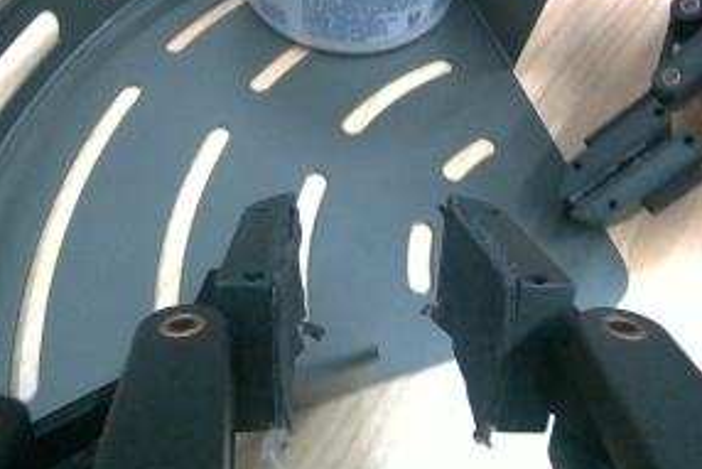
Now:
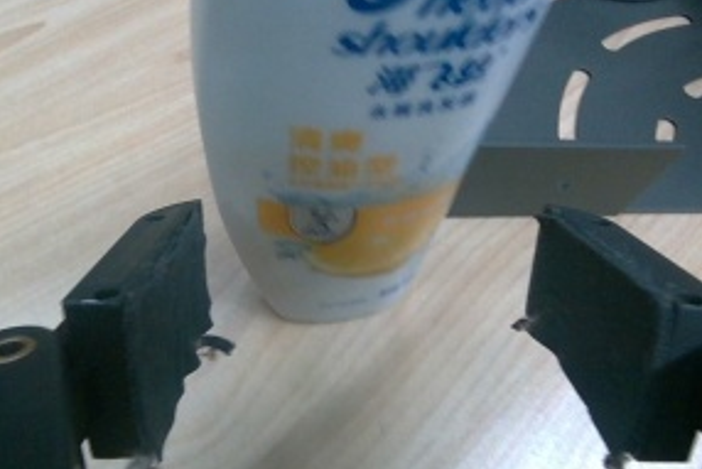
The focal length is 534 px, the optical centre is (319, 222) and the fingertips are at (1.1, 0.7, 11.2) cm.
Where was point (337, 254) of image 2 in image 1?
out of view
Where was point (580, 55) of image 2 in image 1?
[320, 145]
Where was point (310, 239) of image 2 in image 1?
out of view
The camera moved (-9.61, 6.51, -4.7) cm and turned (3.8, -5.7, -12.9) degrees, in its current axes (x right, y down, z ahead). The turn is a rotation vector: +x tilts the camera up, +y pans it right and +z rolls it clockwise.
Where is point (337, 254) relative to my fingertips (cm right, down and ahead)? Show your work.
Same point in image 1: out of view, so can't triangulate
Depth by eye ≈ 12.7 cm
Right of the camera = (x − centre x) × depth ÷ focal length = (337 − 319) × 12.7 ÷ 534 = 0.4 cm
Down from the camera = (y − centre y) × depth ÷ focal length = (254 − 222) × 12.7 ÷ 534 = 0.8 cm
Offset = (right, down, depth) − fingertips = (0.4, 0.8, 12.7) − (1.1, 0.7, 11.2) = (-0.7, 0.1, 1.5) cm
Between the fingers? maybe
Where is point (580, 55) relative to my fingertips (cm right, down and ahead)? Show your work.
Same point in image 1: (320, 145)
Lens distortion: small
With the camera's turn undone = (320, 145) rotated by (-3.8, 5.7, 12.9) degrees = (386, 188)
Disparity in x = 386 − 580 = -194 px
Pixels from centre = 386 − 319 = 67 px
Depth = (focal length × move right − pixels from centre × move ahead) ÷ disparity = (534 × (-9.61) − 67 × (-4.7)) ÷ (-194) = (-5131.74 − (-314.9)) ÷ (-194) = -4816.84 ÷ (-194) = 24.8 cm
Right of the camera ≈ 12.3 cm
Down from the camera ≈ -7.9 cm
Offset = (right, down, depth) − fingertips = (12.3, -7.9, 24.8) − (1.1, 0.7, 11.2) = (11.2, -8.6, 13.6) cm
Between the fingers? no
